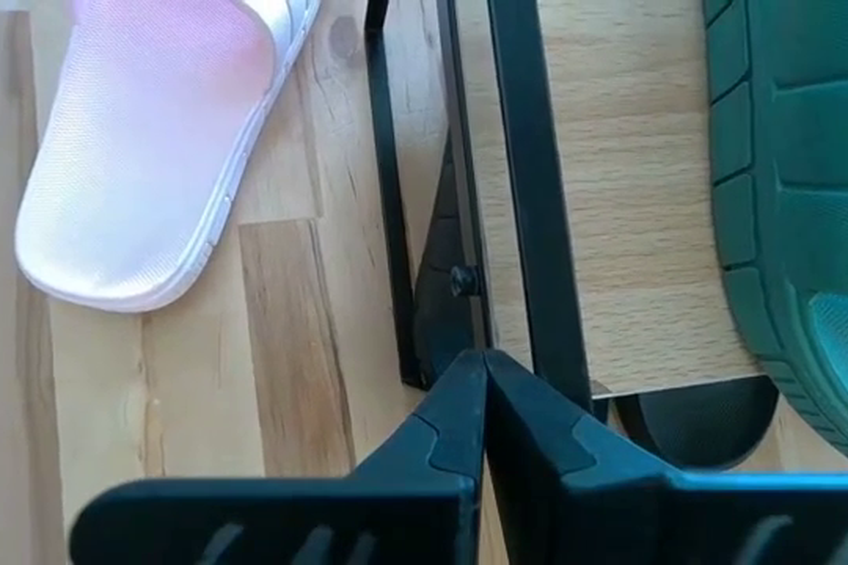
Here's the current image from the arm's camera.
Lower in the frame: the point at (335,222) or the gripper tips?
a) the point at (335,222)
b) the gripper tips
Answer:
b) the gripper tips
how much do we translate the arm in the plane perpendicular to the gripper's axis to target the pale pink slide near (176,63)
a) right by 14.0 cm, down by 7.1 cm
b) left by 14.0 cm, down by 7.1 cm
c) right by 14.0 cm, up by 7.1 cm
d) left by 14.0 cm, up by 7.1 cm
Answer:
d) left by 14.0 cm, up by 7.1 cm
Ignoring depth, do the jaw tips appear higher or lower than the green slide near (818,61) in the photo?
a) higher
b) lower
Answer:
b) lower
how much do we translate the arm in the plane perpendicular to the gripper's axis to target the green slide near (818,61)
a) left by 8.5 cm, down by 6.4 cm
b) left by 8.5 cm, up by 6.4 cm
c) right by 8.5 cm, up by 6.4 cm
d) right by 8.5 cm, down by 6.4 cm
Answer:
c) right by 8.5 cm, up by 6.4 cm
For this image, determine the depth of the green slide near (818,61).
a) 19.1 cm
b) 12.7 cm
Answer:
b) 12.7 cm
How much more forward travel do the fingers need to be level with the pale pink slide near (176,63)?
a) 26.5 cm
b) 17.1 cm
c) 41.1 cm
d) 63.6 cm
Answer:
b) 17.1 cm
